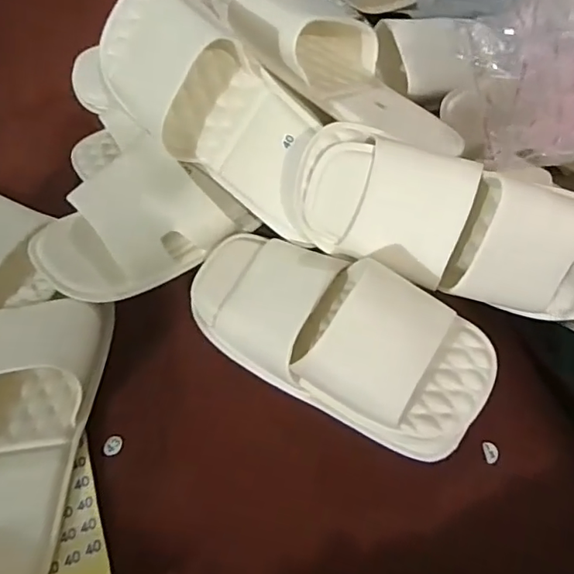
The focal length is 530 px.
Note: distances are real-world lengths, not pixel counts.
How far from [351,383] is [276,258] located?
4.78 inches

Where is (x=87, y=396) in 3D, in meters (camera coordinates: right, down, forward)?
(-0.145, 0.079, 0.422)

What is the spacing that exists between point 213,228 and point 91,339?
4.96 inches

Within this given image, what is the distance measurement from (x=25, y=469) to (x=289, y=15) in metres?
0.401

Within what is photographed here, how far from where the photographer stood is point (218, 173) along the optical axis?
0.447 metres

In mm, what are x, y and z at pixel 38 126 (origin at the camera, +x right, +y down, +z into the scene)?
(-266, -175, 589)

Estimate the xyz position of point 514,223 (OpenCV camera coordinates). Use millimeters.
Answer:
(149, -42, 331)

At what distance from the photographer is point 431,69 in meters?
0.476

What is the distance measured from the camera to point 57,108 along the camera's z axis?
609mm

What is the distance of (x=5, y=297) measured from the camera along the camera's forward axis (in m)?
0.454

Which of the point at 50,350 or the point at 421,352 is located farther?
the point at 50,350

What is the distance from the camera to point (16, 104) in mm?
607

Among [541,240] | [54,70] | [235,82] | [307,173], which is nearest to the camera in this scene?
[541,240]

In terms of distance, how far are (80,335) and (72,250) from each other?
0.072 meters

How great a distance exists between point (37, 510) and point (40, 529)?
12mm

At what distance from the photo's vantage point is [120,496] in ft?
1.299

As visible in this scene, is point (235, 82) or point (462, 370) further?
point (235, 82)

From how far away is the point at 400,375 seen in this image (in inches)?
13.42

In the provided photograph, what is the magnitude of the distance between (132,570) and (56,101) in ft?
1.599

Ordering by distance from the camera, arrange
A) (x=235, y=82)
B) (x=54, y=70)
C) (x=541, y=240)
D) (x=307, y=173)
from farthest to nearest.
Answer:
(x=54, y=70)
(x=235, y=82)
(x=307, y=173)
(x=541, y=240)

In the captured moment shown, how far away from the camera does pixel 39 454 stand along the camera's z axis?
1.315 feet

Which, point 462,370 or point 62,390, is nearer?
point 462,370

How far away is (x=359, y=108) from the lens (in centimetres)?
43.3
